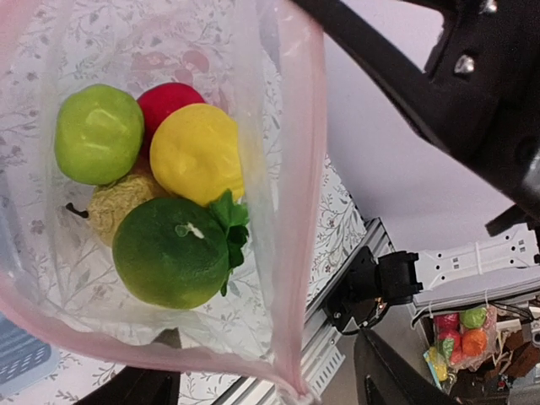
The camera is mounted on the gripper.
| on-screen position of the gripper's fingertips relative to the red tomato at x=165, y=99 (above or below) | below |
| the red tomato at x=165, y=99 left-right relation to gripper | left |
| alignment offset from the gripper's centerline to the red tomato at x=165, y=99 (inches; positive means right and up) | -3.2, 2.7 |
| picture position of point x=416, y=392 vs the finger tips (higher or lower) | lower |
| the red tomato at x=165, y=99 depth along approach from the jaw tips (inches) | 6.3 |
